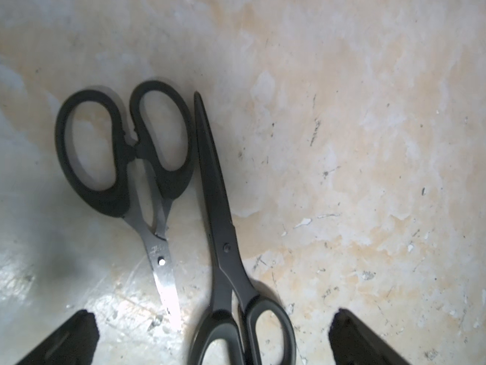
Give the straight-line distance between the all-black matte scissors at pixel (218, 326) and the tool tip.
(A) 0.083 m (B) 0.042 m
B
